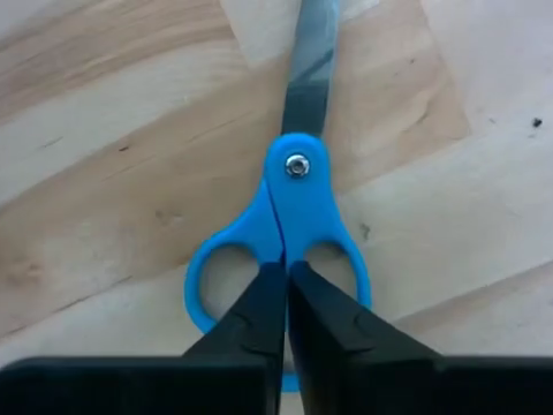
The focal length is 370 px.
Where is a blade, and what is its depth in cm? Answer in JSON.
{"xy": [312, 55], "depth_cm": 9.0}
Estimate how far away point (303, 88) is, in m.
0.091
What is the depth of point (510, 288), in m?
0.096
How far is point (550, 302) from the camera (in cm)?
9.5
